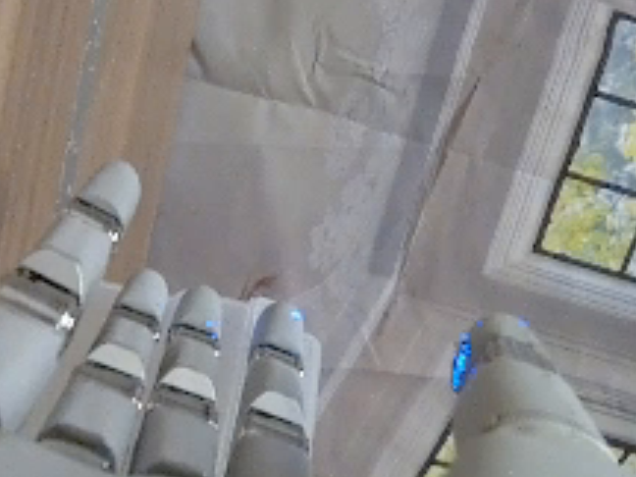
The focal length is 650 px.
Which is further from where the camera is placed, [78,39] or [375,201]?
[375,201]

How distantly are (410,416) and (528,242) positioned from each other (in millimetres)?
150

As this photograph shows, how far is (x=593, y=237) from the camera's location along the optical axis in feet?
1.74

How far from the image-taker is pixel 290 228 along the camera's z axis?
50.8 cm

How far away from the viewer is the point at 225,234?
19.82 inches

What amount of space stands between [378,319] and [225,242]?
5.12 inches

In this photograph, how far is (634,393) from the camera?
54.4 centimetres

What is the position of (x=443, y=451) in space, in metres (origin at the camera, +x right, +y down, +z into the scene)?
(0.097, 0.159, 0.526)

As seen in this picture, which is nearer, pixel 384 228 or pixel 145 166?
pixel 145 166

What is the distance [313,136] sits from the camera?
51.2 centimetres

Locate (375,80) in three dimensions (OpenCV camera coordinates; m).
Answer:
(0.038, -0.105, 0.515)

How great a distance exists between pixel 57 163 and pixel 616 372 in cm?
46.3

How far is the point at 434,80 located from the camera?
0.52m

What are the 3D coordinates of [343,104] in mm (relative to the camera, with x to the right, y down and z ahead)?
(15, -90, 514)

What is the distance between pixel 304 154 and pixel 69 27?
0.30 meters

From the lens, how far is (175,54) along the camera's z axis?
43.6 centimetres

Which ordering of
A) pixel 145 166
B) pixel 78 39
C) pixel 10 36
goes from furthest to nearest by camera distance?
pixel 145 166 > pixel 78 39 > pixel 10 36

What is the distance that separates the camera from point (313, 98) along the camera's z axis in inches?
20.20

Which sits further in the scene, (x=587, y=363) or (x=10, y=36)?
(x=587, y=363)

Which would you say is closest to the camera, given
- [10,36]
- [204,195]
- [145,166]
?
[10,36]

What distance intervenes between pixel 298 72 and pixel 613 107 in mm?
228

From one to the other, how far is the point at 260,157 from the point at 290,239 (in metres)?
0.06

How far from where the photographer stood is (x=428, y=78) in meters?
0.52
